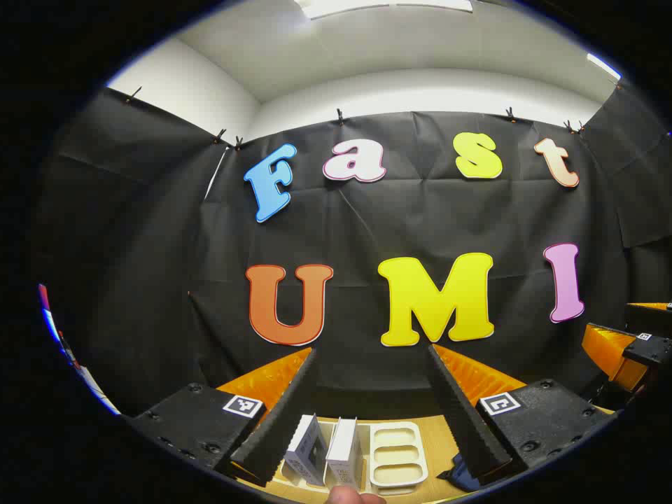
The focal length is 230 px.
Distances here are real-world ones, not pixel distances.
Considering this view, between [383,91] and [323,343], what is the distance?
5.591 ft

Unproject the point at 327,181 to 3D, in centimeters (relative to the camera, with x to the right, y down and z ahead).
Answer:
(-3.7, -27.8, 75.1)

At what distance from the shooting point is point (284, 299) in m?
0.674

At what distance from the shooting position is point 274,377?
10.8 cm

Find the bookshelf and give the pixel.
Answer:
[397,455]

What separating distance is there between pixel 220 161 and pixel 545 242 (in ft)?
4.476

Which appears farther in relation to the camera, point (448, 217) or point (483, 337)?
point (448, 217)

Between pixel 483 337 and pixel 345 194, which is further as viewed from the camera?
pixel 345 194

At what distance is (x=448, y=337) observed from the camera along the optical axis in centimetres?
54.0

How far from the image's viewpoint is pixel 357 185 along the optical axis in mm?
716

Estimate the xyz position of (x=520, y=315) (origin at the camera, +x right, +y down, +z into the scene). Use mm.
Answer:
(530, 217, 467)

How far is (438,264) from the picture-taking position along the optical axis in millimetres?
589

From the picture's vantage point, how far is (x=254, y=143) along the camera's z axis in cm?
90.2

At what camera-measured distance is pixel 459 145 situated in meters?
0.682

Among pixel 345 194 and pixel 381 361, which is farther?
pixel 345 194

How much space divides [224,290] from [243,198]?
403mm

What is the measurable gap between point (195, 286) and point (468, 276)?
934 mm

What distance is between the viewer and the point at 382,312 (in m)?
0.599
